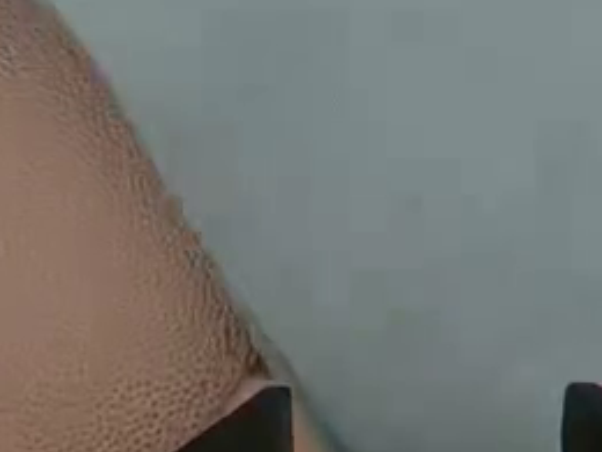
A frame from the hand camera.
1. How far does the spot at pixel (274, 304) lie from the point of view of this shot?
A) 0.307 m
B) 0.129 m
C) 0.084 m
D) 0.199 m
B)
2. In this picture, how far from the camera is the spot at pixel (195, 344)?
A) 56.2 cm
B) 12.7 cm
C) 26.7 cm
B)
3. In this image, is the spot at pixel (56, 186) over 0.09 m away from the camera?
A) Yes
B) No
A)
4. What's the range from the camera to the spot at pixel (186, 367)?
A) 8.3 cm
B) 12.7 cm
B)
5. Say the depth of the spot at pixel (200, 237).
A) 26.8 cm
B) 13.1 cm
B)
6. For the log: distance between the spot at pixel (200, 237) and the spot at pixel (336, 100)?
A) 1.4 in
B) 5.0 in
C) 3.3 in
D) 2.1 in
A)
